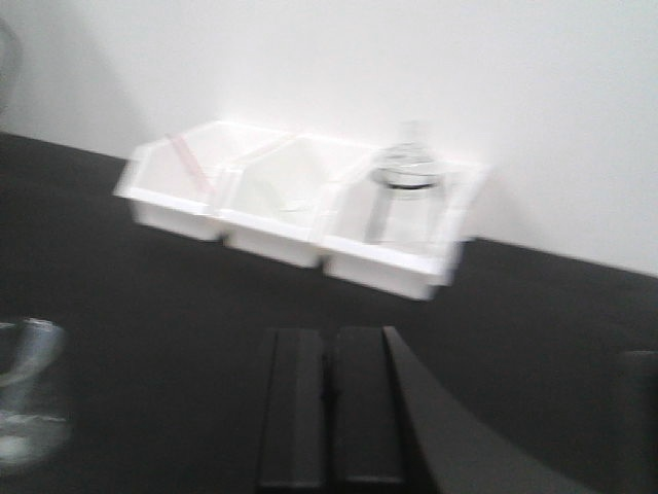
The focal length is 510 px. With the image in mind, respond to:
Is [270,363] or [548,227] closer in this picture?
[270,363]

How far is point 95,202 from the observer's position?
836 mm

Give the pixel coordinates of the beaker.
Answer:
[24, 396]

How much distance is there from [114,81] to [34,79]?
0.735 ft

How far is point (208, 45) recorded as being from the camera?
2.768 ft

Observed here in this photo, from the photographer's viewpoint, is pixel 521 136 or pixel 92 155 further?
pixel 92 155

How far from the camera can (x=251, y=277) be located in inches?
25.72

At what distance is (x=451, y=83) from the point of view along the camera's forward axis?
70.3cm

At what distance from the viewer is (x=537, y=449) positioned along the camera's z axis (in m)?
0.43

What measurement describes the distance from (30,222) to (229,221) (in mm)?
325

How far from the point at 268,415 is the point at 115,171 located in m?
0.98

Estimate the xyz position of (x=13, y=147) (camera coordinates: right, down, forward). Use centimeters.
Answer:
(-66.2, -17.4, 107.4)

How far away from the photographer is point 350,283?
2.116ft

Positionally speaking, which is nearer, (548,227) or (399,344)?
(399,344)

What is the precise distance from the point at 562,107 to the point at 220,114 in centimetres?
54.6

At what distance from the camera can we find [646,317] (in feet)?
1.97

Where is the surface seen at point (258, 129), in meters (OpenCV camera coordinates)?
(-0.120, -0.173, 0.867)

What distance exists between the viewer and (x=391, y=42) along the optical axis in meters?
0.71
